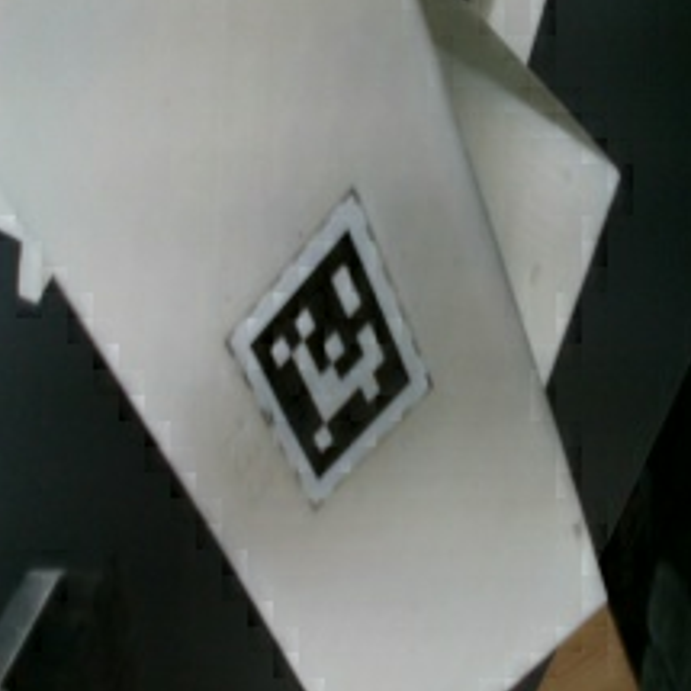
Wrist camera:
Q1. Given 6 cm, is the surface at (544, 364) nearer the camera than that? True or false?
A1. false

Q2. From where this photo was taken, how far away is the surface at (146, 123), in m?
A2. The camera is 0.071 m from the surface at (146, 123).

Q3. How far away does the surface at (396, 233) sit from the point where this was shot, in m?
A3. Maybe 0.078 m.

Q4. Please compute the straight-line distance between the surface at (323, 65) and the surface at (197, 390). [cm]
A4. Estimated: 3.5 cm.

